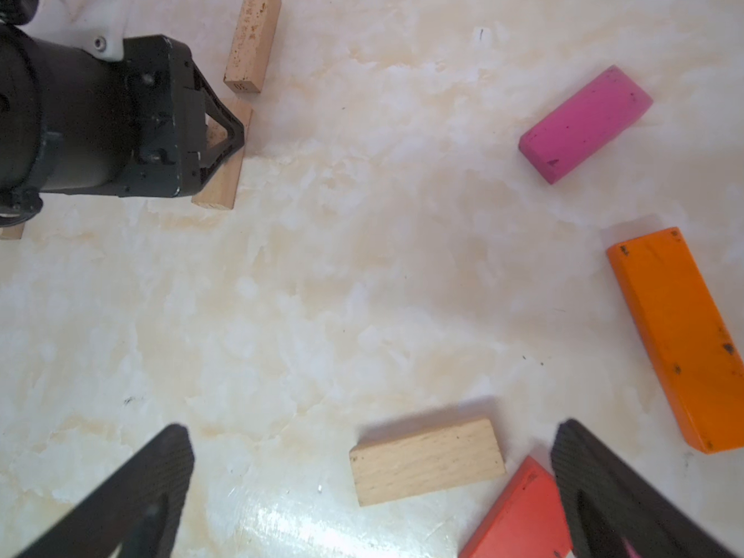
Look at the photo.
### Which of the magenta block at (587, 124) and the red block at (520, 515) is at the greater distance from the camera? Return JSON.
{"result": "magenta block"}

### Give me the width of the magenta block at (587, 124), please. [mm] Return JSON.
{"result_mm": 30}

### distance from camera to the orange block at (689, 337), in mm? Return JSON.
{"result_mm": 167}

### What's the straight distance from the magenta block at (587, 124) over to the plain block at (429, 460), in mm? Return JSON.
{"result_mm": 182}

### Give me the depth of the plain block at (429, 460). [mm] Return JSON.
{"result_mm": 187}

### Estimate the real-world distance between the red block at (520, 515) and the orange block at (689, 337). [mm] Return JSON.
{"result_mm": 107}

